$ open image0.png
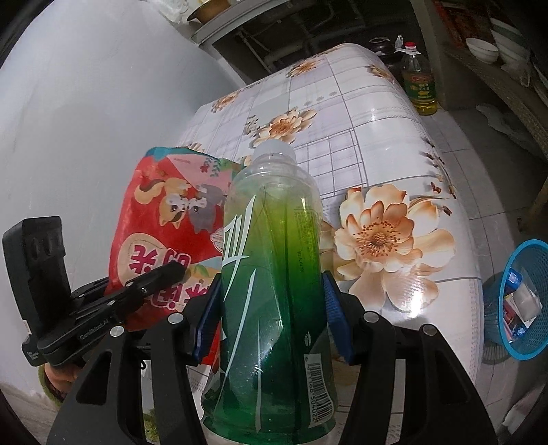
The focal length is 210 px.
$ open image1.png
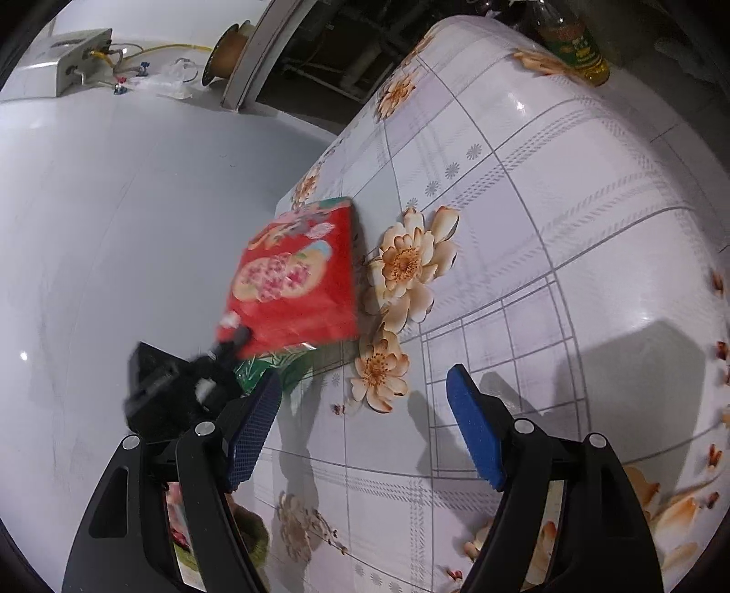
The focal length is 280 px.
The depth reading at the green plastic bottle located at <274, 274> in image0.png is 0.095 m.
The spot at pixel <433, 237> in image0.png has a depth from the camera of 0.128 m.
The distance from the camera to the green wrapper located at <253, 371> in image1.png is 0.305 m.
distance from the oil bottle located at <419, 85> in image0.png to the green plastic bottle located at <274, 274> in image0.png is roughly 0.984 m
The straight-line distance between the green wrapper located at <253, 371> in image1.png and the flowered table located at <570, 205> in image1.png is 0.333 m.
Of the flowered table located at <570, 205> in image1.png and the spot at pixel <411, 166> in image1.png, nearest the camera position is the flowered table located at <570, 205> in image1.png.
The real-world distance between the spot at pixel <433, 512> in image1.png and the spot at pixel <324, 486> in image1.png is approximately 0.146 m.
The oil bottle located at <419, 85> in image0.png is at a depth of 0.566 m.
